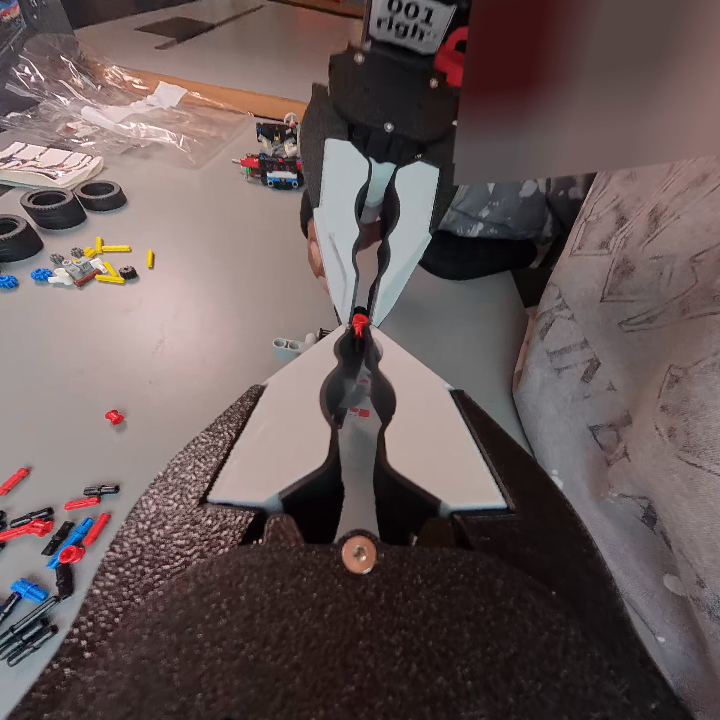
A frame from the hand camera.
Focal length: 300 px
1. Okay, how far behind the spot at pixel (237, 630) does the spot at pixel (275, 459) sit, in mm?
29
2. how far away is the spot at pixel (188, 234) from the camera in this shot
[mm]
332
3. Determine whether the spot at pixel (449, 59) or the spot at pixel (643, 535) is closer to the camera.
spot at pixel (643, 535)
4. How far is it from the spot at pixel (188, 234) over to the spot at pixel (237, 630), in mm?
379
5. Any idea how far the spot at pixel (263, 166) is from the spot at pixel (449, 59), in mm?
746
